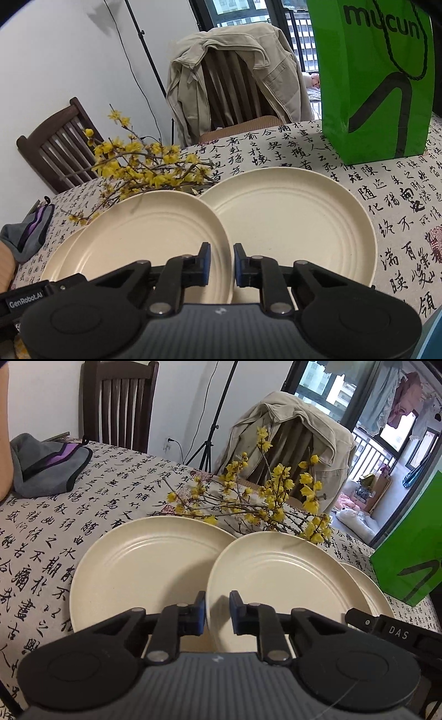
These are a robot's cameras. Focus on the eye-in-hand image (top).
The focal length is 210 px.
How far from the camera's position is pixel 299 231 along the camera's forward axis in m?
0.21

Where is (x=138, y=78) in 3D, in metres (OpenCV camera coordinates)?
(-0.622, -0.913, 1.256)

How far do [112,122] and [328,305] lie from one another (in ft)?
4.42

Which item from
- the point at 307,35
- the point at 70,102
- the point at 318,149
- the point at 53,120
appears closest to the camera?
the point at 318,149

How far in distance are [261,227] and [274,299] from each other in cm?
16.8

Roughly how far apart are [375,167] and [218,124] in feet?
2.86

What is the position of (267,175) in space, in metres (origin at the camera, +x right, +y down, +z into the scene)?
(0.057, -0.031, 0.252)

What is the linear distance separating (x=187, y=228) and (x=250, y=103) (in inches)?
36.27

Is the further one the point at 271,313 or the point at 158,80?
the point at 158,80

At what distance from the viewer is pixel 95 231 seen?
0.21m

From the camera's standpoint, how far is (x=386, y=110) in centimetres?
18.6

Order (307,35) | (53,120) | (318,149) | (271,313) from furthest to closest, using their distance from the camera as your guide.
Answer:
1. (307,35)
2. (53,120)
3. (318,149)
4. (271,313)

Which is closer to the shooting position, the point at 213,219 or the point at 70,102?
the point at 213,219

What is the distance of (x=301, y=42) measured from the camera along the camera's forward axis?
8.152ft

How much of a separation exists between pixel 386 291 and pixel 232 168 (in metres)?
0.27

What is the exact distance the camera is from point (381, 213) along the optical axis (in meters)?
0.19

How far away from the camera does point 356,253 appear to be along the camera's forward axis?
163mm

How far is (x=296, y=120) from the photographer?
3.104 ft

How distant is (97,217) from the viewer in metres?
0.21

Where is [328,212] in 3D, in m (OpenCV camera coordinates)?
(0.120, 0.015, 0.209)

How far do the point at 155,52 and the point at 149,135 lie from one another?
670mm

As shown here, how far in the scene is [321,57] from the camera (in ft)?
0.71

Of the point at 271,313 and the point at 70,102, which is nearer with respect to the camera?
the point at 271,313
